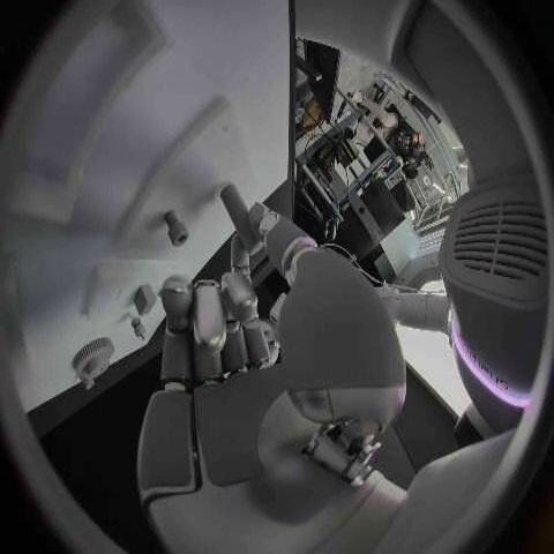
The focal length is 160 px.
### When you look at this picture and think about how far things are from the camera, which would you say is nearer, point (197,210) or point (172,191)? Reply in plain English.
Point (172,191) is in front.

### When you look at this picture and think about how far things are from the camera, which would you say is nearer, point (179,143) or point (166,232)? Reply in plain English.
Point (179,143) is in front.

### When you look at this picture and think about how far things are from the camera, which would you say is nearer, point (165,155) or point (264,132)? Reply in plain English.
Point (165,155) is in front.

### How far away does point (194,189) sit from the point where this was shot? Reply in plain English.
Close to 10.3 centimeters.

### Distance between point (197,210) and point (264,132) please
Reply in plain English.
8.0 centimeters

### Now find how far point (194,189) is from point (166,232). Reply in plain English.
Somewhere around 3.9 centimeters.

